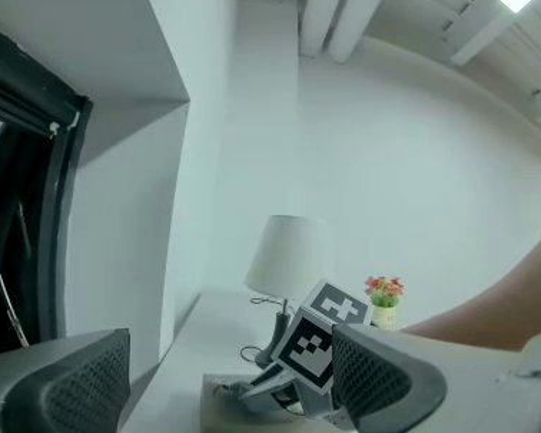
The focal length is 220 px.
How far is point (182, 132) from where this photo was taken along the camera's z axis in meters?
0.44

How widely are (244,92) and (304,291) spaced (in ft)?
3.59

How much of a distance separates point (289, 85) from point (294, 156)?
0.44 metres

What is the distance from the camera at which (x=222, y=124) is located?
3.369 ft

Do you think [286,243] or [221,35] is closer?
[286,243]

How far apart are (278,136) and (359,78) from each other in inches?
34.77

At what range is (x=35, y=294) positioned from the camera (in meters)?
0.29

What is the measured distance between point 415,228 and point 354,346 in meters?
1.56

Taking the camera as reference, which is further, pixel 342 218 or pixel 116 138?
pixel 342 218

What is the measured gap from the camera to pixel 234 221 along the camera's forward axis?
1.04m

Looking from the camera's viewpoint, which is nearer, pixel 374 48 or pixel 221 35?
pixel 221 35

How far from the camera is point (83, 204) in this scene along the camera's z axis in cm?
39.9

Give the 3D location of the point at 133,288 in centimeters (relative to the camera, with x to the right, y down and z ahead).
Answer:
(-30.0, 16.5, 40.7)

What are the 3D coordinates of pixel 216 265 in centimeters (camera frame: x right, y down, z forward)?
(-25.8, 24.4, 101.5)

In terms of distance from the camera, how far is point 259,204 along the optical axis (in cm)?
107.0

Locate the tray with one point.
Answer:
[238,427]

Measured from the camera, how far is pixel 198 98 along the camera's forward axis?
1.677 feet

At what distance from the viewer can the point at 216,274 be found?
3.322 ft
